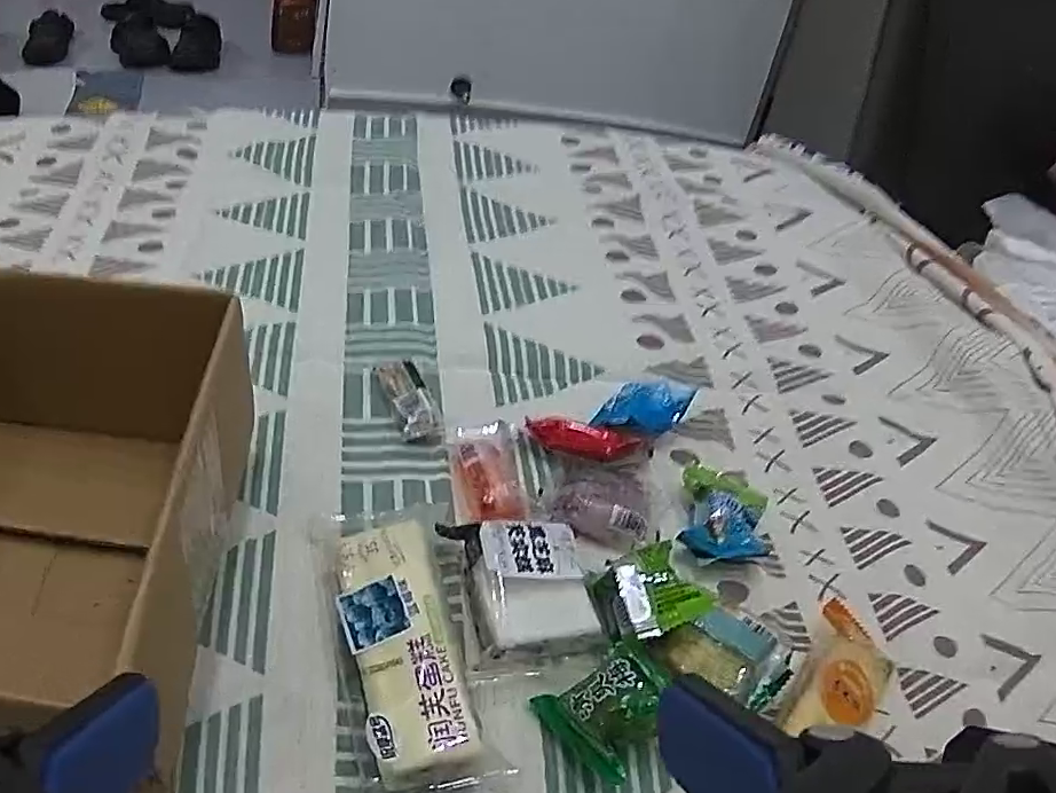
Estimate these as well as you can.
1. If the frame were rotated by two half-turns, where would the long cake pack sit relative to the green packet at (x=597, y=707), right or left?
left
2. Suppose the picture is mirrored left-to-right. Is the long cake pack then to the left or right of the green packet at (x=597, y=707)?
right
